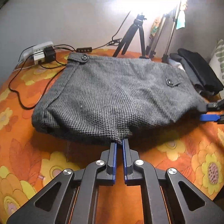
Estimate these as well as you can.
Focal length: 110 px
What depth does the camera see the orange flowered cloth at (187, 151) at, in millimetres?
~160 millimetres
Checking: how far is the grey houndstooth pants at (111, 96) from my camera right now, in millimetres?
~186 millimetres
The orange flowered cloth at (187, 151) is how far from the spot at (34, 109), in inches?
~11.3 inches
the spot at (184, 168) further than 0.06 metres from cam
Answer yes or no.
yes
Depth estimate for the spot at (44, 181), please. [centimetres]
~10.6 centimetres
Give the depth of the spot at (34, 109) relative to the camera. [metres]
~0.139 metres
